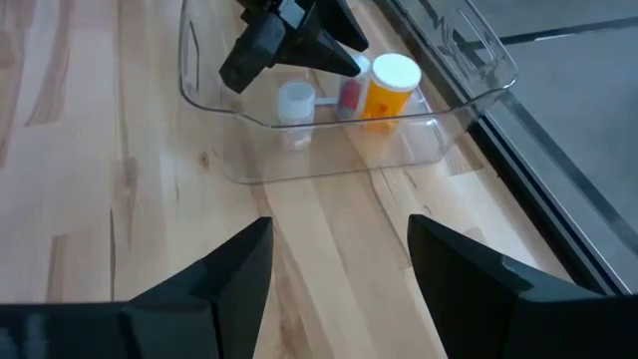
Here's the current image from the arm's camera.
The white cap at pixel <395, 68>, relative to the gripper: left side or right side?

right

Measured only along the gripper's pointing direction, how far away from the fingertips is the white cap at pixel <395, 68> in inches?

~8.5 inches

